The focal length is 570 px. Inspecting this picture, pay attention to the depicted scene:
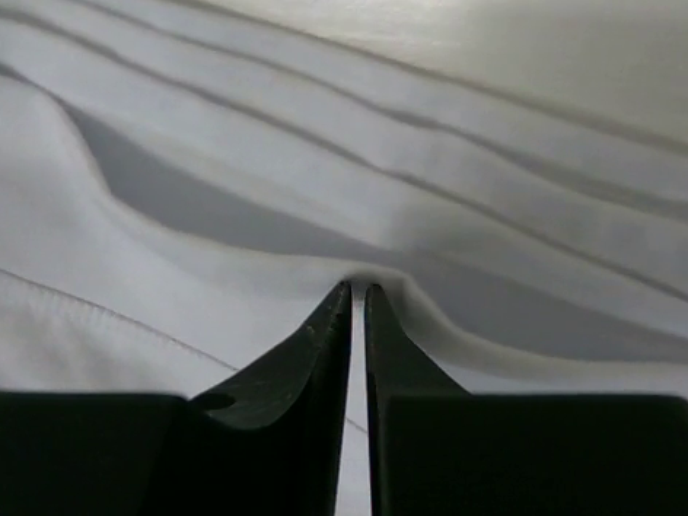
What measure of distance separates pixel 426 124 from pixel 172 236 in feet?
0.266

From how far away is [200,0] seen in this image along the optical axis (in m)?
0.133

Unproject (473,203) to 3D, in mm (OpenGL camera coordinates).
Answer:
(31, 13, -136)

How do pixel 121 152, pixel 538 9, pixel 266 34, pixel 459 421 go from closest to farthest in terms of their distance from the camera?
pixel 459 421, pixel 538 9, pixel 266 34, pixel 121 152

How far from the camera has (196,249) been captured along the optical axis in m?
0.166

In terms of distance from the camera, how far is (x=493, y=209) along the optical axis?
13.5 centimetres

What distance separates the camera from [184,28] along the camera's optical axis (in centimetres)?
13.8

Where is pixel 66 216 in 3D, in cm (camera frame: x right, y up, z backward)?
(-8.3, 1.3, -17.6)

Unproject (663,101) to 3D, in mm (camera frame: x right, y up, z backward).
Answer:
(65, 32, -110)

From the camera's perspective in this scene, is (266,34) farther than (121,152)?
No

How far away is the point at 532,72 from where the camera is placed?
0.379ft

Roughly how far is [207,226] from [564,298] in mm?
99

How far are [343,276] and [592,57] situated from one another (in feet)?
0.265

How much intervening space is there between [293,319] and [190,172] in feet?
0.164

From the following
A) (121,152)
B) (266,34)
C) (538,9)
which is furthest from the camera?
(121,152)

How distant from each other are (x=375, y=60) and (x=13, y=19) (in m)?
0.102

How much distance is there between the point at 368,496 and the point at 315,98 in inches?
4.02

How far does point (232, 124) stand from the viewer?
148 millimetres

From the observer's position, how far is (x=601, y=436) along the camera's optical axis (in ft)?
0.106

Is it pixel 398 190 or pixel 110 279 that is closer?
pixel 398 190

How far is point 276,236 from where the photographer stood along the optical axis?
15.8 centimetres

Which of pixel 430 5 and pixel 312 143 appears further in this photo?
pixel 312 143

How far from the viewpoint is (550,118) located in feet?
0.392
